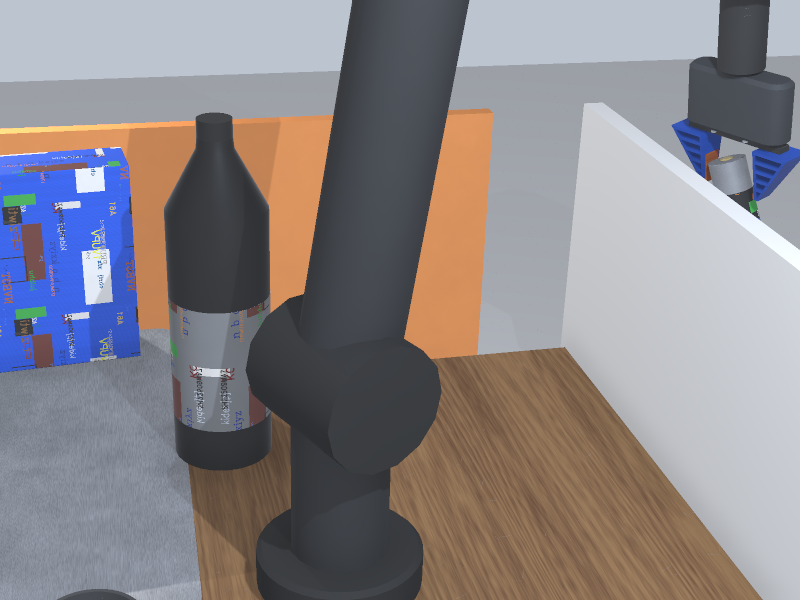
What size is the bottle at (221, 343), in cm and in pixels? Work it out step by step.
Real size ~ 31.6 cm
Endpoints: (212, 113), (226, 469)
Apparent size = sqrt((226 - 212)**2 + (469 - 113)**2) = 356 px
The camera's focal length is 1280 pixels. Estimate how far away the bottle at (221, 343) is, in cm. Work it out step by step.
Distance = focal length * real size / apparent size = 1280 * 31.6 / 356 = 113.6 cm
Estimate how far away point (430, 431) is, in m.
1.206
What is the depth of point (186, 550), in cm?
102.6
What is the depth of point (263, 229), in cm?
106.4
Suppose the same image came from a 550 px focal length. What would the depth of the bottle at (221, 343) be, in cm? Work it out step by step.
Distance = focal length * real size / apparent size = 550 * 31.6 / 356 = 48.8 cm
